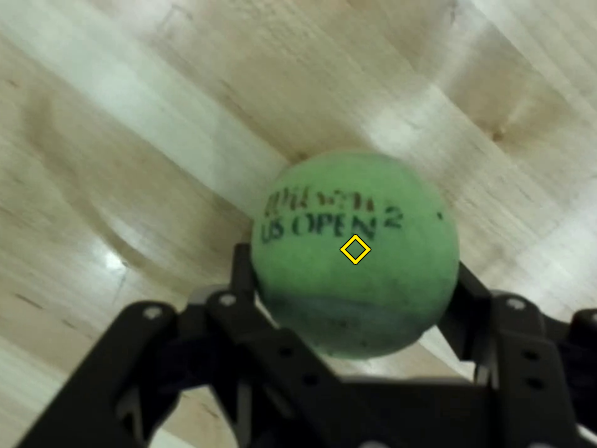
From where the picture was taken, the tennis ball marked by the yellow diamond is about 11.5 centimetres away.
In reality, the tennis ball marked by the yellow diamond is 5.8 centimetres wide.
